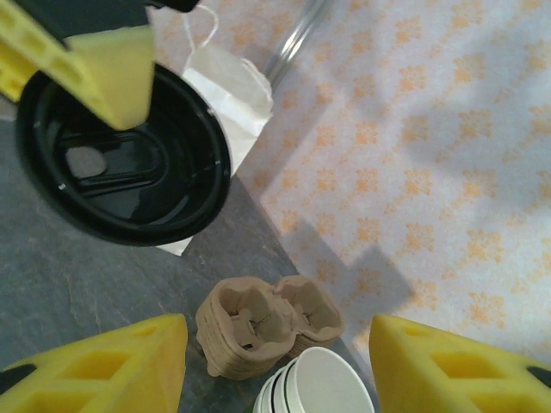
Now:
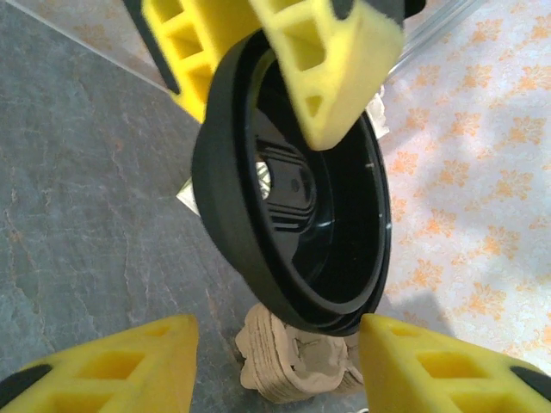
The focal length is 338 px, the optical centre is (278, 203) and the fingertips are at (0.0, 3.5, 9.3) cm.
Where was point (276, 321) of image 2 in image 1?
[219, 308]
